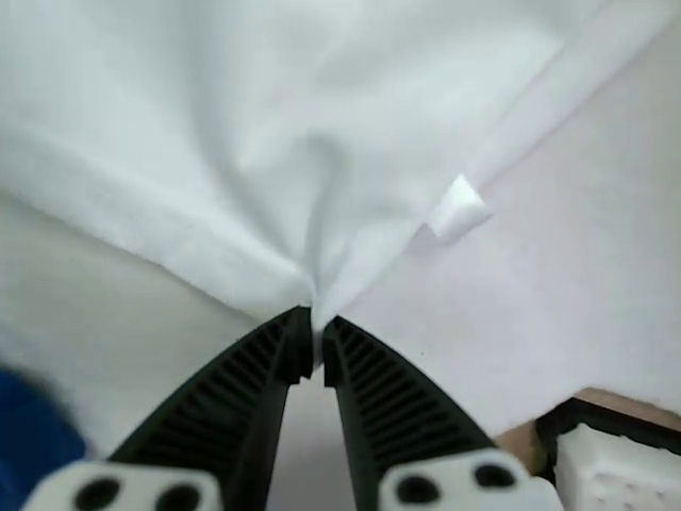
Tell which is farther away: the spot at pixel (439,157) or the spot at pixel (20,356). The spot at pixel (20,356)
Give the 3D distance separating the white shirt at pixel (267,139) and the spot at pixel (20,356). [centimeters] 10.4 centimetres
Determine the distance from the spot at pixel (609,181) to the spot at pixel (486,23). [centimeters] 5.2 centimetres
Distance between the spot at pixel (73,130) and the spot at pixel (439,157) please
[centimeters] 9.3 centimetres
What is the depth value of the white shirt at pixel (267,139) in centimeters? 12.1 centimetres
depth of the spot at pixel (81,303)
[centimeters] 14.1 centimetres
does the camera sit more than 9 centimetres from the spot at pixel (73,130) Yep
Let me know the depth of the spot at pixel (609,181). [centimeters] 12.6 centimetres
